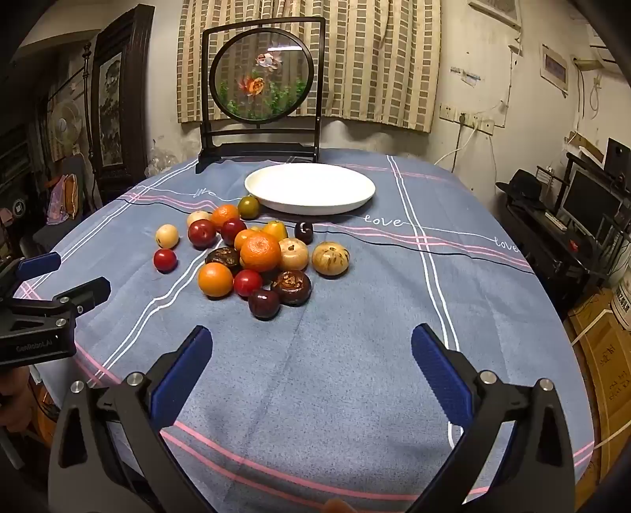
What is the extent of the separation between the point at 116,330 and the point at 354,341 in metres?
0.250

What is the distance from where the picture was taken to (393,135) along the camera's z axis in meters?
1.102

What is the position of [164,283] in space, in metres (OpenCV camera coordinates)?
(-0.186, 0.032, 0.263)

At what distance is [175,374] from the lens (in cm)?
6.9

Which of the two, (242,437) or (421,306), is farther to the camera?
(421,306)

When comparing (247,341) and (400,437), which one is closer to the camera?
(400,437)

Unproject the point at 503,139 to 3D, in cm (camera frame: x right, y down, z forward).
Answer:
(107.0, -66.4, 92.2)

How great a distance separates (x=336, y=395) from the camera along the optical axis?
16.8cm

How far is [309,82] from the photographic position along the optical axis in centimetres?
52.0

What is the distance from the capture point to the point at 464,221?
40.4 cm

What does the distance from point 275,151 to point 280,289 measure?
0.526 meters

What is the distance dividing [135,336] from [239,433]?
5.60 inches

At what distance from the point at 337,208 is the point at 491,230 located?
1.040 feet

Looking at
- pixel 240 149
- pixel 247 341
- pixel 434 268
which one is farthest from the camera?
pixel 240 149

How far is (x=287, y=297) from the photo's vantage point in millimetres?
242

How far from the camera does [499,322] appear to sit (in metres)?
0.219

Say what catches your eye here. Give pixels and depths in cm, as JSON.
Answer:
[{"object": "dark-framed round goldfish screen", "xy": [262, 79], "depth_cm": 52.0}, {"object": "empty white plate", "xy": [355, 186], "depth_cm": 49.2}]

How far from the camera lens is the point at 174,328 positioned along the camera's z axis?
206mm
